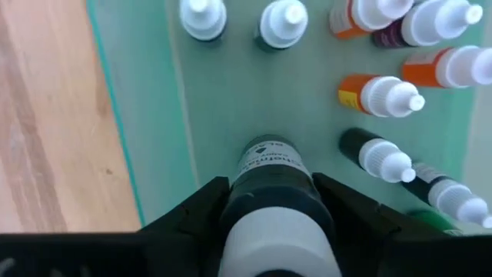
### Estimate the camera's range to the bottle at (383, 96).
4 inches

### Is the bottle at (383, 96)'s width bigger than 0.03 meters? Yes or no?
no

